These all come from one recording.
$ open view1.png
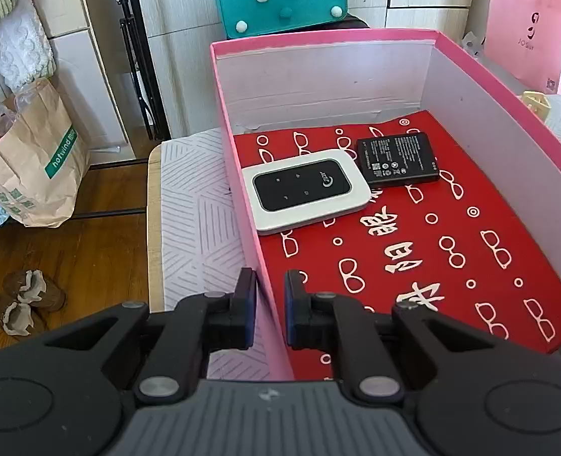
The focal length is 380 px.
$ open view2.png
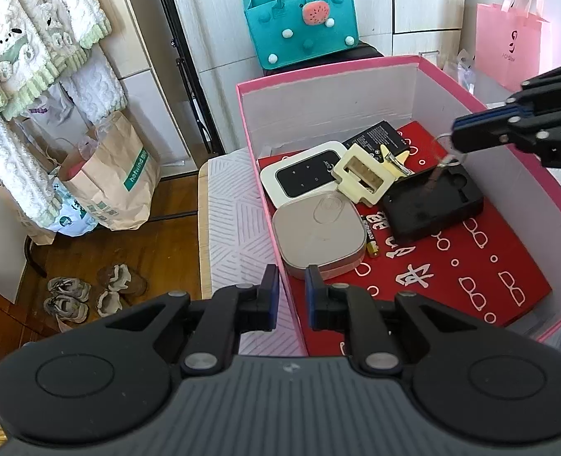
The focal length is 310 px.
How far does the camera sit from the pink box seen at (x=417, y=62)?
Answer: 278 millimeters.
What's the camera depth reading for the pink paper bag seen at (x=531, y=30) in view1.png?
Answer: 735 millimeters.
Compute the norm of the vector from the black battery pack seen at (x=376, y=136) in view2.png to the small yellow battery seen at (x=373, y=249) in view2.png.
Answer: 141 millimeters.
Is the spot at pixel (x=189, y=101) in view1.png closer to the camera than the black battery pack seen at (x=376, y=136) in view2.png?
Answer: No.
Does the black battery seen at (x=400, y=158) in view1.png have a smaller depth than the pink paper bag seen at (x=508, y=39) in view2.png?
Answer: Yes.
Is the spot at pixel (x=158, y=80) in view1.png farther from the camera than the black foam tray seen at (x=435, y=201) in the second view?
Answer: Yes.
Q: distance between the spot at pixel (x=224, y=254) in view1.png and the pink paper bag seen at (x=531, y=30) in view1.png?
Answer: 1012 millimeters.
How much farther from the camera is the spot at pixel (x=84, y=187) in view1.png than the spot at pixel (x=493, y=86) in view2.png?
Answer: 357 millimeters.
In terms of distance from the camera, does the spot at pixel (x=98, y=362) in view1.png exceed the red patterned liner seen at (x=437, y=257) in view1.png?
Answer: No.
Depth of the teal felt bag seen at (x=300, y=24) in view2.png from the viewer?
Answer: 678 millimeters.
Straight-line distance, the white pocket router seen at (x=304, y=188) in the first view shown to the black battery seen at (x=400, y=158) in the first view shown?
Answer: 87 millimeters.
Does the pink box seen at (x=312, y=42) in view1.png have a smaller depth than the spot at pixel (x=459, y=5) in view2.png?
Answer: Yes.
